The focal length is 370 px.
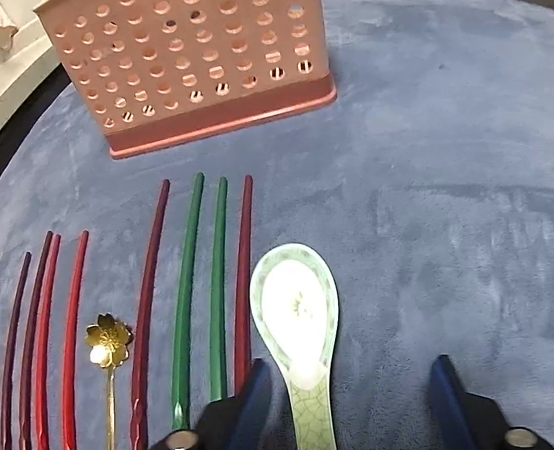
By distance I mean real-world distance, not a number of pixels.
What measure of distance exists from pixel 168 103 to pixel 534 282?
252mm

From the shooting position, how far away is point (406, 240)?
175 millimetres

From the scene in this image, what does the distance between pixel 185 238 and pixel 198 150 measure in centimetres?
8.1

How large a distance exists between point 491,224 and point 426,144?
7.0 cm

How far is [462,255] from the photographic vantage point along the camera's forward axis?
0.162 meters

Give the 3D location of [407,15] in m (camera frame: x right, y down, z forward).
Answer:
(0.129, -0.236, 0.350)

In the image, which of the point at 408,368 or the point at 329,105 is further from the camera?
the point at 329,105

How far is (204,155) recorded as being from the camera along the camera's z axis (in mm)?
256

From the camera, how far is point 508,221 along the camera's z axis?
0.167 metres

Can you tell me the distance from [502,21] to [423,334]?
0.380 m

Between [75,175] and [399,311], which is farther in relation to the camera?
[75,175]

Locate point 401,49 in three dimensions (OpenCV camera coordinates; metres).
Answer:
(0.102, -0.160, 0.297)

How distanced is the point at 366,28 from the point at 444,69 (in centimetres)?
11.3

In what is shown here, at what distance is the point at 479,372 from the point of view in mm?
127

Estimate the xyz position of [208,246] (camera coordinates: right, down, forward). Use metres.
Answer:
(-0.038, 0.011, 0.204)

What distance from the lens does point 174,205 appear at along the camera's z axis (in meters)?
0.232

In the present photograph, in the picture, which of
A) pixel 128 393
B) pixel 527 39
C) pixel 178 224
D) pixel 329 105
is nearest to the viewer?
pixel 128 393

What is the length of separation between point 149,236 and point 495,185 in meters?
0.203

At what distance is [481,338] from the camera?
135mm

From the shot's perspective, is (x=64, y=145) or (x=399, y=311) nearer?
(x=399, y=311)

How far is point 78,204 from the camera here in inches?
10.56

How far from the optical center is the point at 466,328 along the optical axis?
0.140m

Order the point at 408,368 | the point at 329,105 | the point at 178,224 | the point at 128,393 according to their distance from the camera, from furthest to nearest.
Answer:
the point at 329,105 → the point at 178,224 → the point at 128,393 → the point at 408,368
